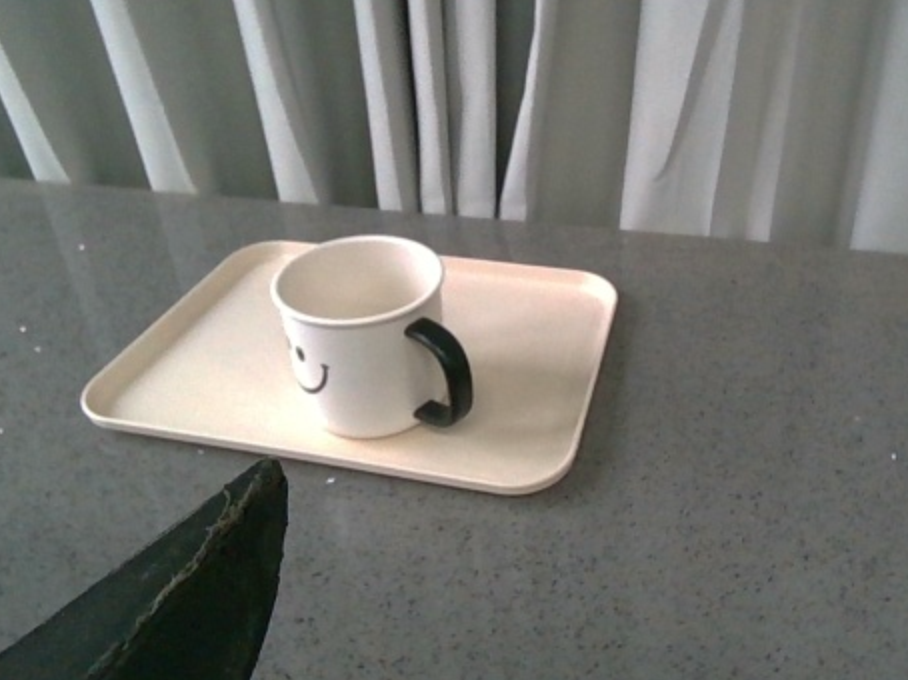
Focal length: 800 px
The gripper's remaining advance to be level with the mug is twenty-seven centimetres.
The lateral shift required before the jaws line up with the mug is ten centimetres left.
